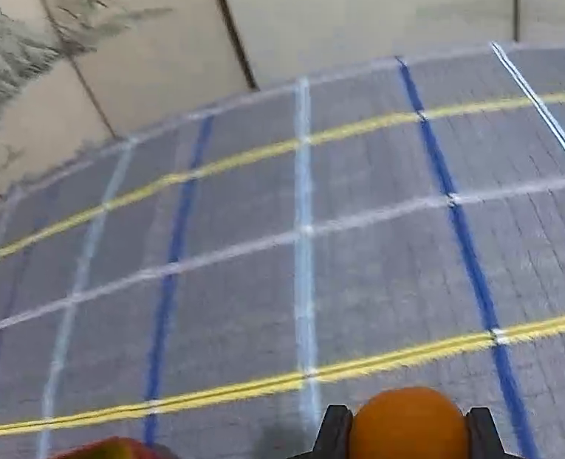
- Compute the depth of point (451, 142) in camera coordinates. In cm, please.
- Close to 33.6 cm.
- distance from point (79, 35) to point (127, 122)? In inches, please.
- They're about 10.2 in apart.
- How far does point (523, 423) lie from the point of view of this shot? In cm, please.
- Its depth is about 18.0 cm.
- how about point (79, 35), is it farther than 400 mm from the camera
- Yes
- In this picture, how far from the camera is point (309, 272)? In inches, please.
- Its depth is about 11.5 in.
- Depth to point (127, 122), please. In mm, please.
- 1066 mm.
